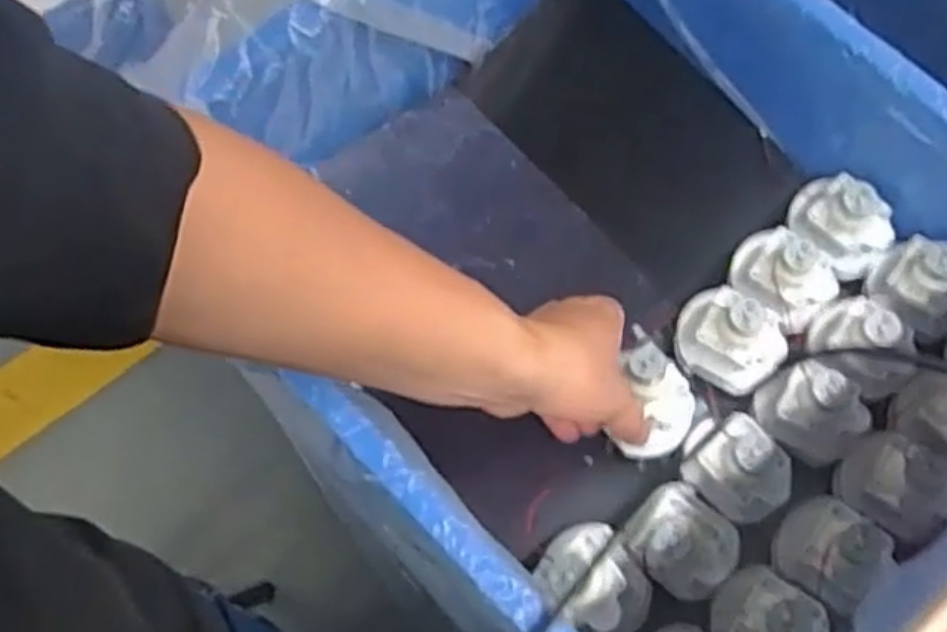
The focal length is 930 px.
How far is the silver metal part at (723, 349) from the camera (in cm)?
62.6
